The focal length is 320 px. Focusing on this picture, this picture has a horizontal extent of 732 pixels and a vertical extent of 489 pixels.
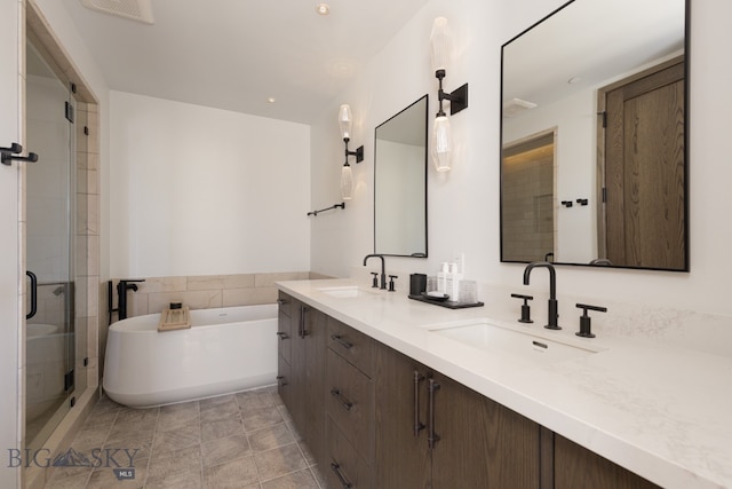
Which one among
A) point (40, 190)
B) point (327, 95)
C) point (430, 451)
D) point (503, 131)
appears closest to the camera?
point (430, 451)

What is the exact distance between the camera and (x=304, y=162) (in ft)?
12.2

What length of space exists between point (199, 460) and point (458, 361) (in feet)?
5.86

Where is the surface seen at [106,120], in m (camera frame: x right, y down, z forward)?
(-2.25, -1.07, 2.80)

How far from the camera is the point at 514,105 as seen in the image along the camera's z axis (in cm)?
135

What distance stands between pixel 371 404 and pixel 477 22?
1718 mm

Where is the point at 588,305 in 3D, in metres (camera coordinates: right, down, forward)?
(0.73, 0.20, 1.06)

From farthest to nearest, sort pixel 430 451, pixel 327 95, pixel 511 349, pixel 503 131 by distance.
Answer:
pixel 327 95, pixel 503 131, pixel 511 349, pixel 430 451

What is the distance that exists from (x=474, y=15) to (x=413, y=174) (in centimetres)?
82

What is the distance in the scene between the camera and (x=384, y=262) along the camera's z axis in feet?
7.30

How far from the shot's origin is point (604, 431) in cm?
47

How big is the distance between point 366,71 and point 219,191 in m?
1.91

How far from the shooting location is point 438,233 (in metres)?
1.75

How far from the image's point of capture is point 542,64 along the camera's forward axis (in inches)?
49.5

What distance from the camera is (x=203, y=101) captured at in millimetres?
3115

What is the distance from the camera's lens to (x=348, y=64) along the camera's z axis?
8.02ft

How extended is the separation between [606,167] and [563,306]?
481 millimetres

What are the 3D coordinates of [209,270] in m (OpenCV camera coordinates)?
(-1.59, 0.27, 3.28)

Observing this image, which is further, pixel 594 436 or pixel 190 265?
pixel 190 265

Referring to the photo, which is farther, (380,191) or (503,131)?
(380,191)

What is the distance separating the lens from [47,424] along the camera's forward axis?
182cm

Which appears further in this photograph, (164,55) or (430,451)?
(164,55)

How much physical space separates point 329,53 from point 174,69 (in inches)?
50.1
